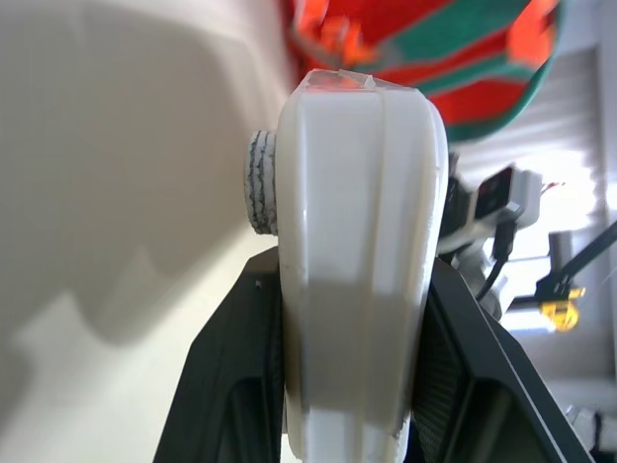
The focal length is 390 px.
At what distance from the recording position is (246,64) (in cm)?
26.0

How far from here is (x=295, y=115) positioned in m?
0.06

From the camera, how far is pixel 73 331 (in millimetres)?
105

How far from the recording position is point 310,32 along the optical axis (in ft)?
1.17

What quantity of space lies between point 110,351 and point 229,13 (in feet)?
0.70

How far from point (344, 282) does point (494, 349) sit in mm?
24

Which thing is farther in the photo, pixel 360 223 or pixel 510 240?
pixel 510 240

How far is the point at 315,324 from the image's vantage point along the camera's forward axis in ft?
0.21

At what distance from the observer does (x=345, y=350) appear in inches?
2.57

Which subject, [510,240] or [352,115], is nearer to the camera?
[352,115]

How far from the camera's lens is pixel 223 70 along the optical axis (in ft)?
0.74

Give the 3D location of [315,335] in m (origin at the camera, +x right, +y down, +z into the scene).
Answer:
(0.001, 0.017, 0.065)

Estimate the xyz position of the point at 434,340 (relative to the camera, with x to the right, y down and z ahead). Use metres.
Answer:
(0.020, 0.017, 0.062)

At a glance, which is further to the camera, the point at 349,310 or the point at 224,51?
the point at 224,51

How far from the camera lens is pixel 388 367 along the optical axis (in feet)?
0.22

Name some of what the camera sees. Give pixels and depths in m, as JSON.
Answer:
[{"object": "box", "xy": [358, 249], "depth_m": 0.061}]

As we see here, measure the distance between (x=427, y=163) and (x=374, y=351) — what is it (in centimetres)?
3.2

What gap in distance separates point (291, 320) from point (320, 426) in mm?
23
